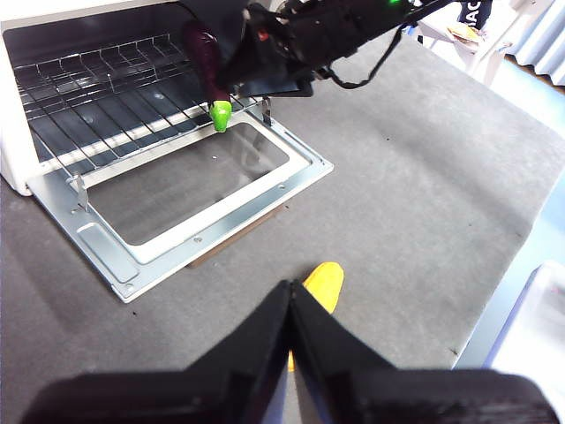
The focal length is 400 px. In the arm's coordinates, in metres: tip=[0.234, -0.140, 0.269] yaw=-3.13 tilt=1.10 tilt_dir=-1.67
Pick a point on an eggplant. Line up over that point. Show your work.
Eggplant: at (199, 40)
Where the gripper would land: below the image
Offset right in the image ≈ -0.080 m
Offset up in the image ≈ 0.385 m
Image right, in the arm's axes = (cos(yaw), sin(yaw)) = (cos(-3.13), sin(-3.13)) = (-1.000, -0.012)
Image up, in the arm's axes = (-sin(yaw), cos(yaw)) = (0.012, -1.000)
Move = offset right × image right + offset up × image up = -0.080 × (-1.000, -0.012) + 0.385 × (0.012, -1.000) = (0.085, -0.384) m
Target = tip + move = (0.234, -0.140) + (0.085, -0.384) = (0.319, -0.524) m
Distance to move = √(0.085² + (-0.384)²) = 0.393 m
Lined up already (within 0.02 m)? 0.393 ≥ 0.02, so no
